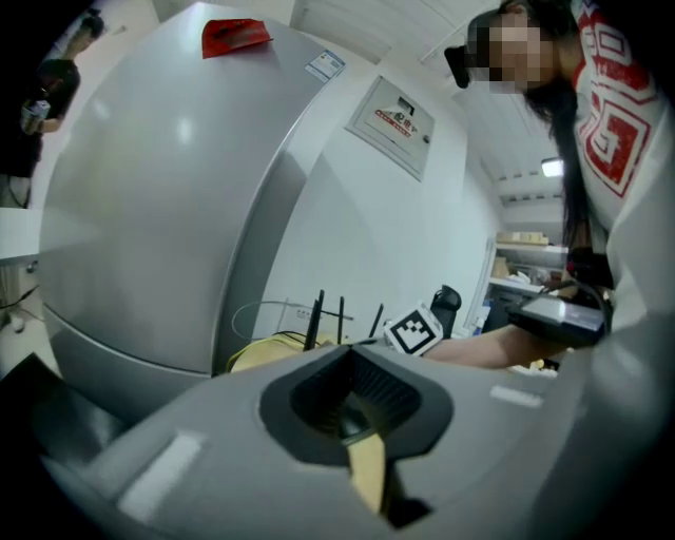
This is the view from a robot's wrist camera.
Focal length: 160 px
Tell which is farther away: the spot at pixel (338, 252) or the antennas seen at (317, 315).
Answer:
The spot at pixel (338, 252) sits farther back.
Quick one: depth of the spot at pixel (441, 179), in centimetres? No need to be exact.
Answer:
Around 74 centimetres.
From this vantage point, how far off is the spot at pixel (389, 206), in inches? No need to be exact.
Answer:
26 inches, roughly.
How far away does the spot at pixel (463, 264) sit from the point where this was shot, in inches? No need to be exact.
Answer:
Its depth is about 48 inches.
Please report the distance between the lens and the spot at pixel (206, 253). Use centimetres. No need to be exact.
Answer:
Estimated at 21 centimetres.
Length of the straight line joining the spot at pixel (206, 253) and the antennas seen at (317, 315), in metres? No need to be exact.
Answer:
Around 0.22 metres.
